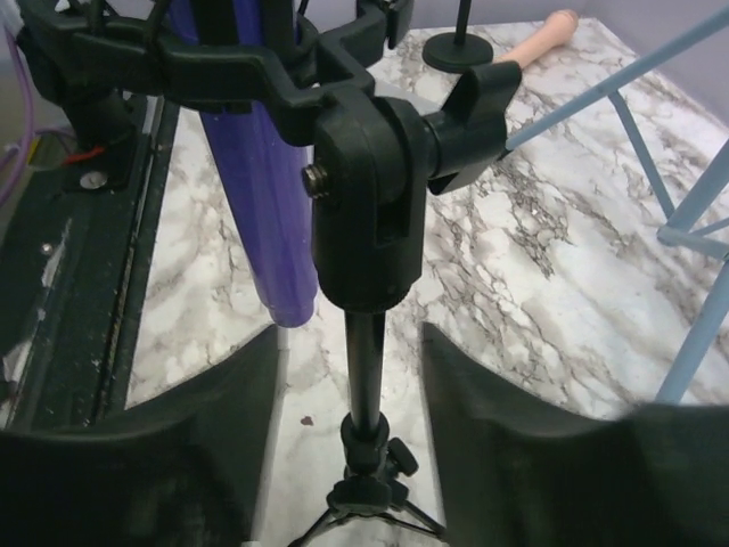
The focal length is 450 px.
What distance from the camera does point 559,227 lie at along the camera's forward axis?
1.529ft

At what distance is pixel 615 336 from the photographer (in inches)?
15.11

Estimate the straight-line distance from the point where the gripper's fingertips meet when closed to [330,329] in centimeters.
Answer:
24.3

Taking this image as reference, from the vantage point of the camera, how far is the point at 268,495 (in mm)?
305

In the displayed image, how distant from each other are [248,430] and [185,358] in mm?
299

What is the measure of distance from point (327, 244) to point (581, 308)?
0.381 m

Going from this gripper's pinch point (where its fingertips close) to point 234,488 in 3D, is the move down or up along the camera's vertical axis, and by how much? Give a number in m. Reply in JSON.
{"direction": "down", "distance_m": 0.024}

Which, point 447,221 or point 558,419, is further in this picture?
point 447,221

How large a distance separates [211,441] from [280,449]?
0.876ft

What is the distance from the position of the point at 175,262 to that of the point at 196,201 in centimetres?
8.9

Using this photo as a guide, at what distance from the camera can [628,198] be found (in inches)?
19.45

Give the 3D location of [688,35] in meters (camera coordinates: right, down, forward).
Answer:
(0.233, -0.175, 0.320)

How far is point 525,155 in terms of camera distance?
1.776 ft

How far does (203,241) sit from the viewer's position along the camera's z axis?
454 mm

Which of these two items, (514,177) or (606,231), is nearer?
(606,231)

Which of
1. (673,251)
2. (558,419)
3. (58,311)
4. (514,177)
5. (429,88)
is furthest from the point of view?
(429,88)

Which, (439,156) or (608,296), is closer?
(439,156)

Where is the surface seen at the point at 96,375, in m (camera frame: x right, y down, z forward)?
(-0.224, 0.081, 0.364)

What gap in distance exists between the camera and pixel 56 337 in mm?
384

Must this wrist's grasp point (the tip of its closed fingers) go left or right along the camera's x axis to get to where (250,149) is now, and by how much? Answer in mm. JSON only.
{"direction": "left", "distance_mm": 34}

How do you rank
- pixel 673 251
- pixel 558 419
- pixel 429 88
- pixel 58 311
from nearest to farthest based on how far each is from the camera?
pixel 558 419
pixel 58 311
pixel 673 251
pixel 429 88

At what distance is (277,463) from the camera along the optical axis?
32.0 centimetres

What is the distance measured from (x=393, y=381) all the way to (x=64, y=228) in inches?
14.86

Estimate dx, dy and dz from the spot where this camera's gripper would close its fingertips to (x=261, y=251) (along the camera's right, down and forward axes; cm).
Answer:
(-3.9, -3.0, 4.1)

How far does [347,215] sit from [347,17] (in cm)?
80.7

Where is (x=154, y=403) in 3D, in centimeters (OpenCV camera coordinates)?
(-4.1, 2.5, 8.6)

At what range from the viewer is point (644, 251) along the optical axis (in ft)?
1.461
